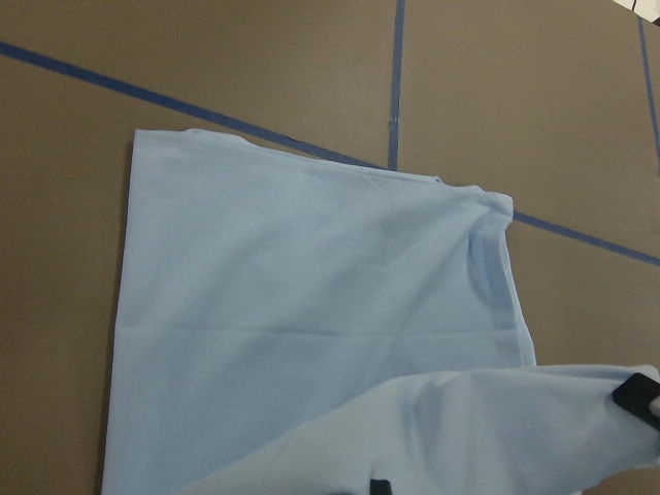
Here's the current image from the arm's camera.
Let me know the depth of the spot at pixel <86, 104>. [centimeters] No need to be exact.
35 centimeters
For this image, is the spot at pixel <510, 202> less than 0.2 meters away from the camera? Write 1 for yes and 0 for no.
0
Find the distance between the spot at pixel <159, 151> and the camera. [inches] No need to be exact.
14 inches
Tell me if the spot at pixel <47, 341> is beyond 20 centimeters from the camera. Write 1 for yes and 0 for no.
1
